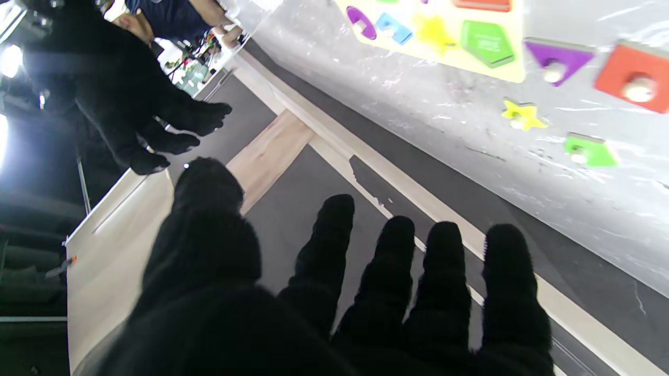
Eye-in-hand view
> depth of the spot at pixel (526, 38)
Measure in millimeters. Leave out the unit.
195
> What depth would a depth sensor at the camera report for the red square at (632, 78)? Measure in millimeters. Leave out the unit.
166
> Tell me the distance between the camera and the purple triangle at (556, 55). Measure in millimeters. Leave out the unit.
190
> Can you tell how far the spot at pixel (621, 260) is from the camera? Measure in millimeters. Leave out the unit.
372
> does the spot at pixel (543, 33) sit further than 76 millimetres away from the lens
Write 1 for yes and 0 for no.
1
